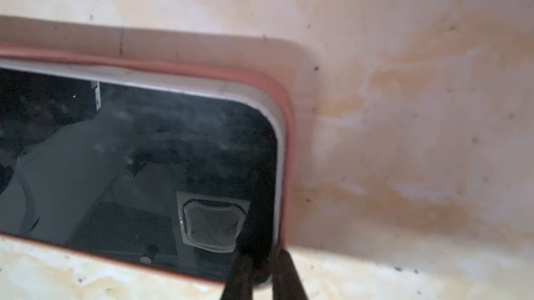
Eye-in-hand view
Q: Is the separation between the pink phone case at pixel (286, 126) and the tool tip below 0.036 m? Return a boolean.
A: false
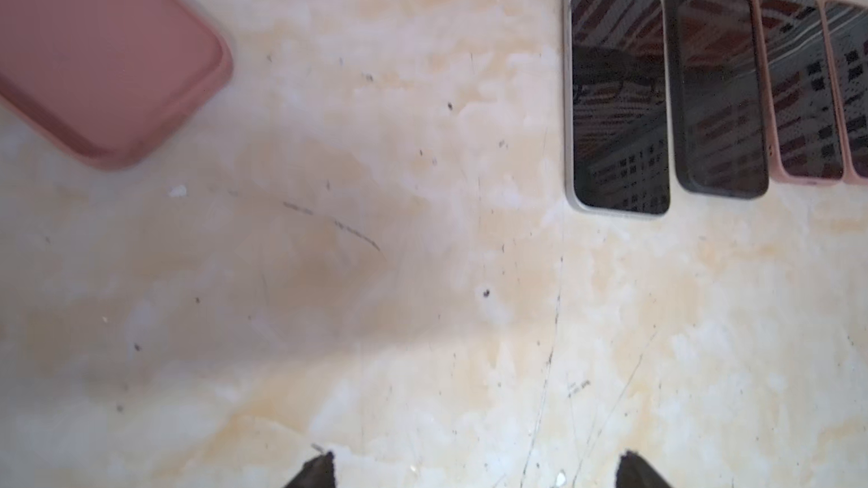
Q: Is the separation between the loose phone case at pixel (60, 38) and the tool tip below 0.5 m? Return a boolean.
A: true
